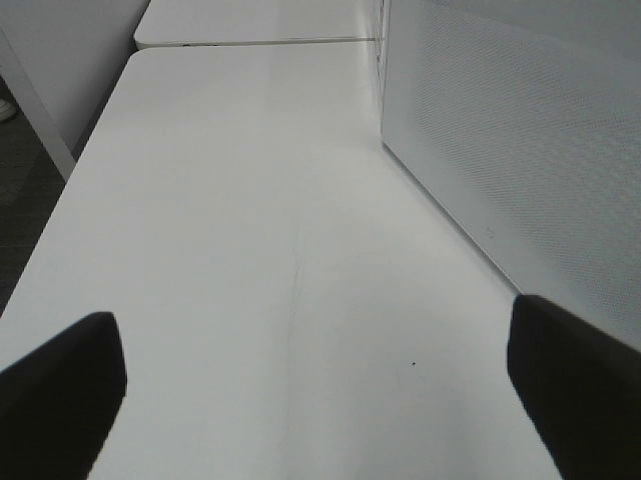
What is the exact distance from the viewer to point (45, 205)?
5.167 ft

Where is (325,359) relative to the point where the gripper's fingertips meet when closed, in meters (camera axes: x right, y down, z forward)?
(0.005, 0.077, 0.258)

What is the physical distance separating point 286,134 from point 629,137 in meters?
0.367

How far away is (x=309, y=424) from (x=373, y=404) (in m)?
0.047

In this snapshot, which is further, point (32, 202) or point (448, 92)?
point (32, 202)

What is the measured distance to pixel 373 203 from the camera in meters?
0.485

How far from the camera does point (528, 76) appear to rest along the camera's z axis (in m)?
0.313

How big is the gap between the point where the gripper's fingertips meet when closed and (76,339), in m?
0.053

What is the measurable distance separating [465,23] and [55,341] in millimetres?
337

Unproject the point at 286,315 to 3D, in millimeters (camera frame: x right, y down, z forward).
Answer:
(-26, 80, 407)

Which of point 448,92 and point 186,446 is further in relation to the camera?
point 448,92

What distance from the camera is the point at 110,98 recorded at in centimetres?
63.1

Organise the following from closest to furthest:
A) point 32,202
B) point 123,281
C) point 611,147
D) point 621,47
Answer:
point 621,47
point 611,147
point 123,281
point 32,202

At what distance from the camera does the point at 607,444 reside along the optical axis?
86mm

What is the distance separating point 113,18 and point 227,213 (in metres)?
0.399

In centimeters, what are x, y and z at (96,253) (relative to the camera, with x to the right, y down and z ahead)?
(-20.6, 3.3, 46.2)

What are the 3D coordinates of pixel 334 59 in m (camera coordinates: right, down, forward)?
(0.021, -0.213, 0.665)

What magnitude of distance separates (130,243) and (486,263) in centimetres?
32.5

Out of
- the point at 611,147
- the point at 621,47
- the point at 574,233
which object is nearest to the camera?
the point at 621,47

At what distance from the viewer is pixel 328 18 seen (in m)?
0.742

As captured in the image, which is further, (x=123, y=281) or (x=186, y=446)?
(x=123, y=281)

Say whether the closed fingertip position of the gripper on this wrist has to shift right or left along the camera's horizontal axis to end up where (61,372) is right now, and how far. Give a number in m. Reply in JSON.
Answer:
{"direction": "left", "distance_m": 0.049}

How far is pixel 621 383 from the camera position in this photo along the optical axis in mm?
82

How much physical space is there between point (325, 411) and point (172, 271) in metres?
0.186

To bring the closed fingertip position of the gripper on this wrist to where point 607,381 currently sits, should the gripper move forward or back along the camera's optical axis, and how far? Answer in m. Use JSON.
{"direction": "back", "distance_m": 0.035}

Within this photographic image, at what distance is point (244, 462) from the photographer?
332 millimetres

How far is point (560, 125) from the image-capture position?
0.302 m
